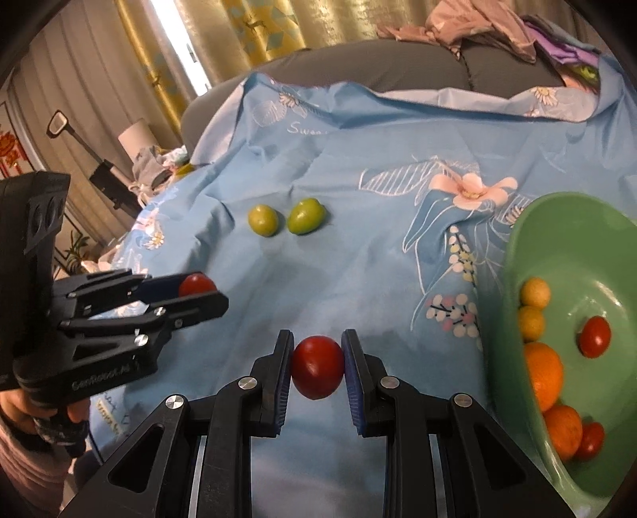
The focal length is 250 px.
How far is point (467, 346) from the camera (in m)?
0.115
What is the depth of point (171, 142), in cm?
99.7
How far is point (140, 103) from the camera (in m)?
0.780
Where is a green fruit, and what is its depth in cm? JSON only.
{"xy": [306, 216], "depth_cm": 25.2}
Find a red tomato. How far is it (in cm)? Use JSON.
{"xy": [317, 358], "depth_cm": 10.3}
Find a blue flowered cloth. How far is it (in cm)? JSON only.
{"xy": [423, 191], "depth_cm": 22.6}
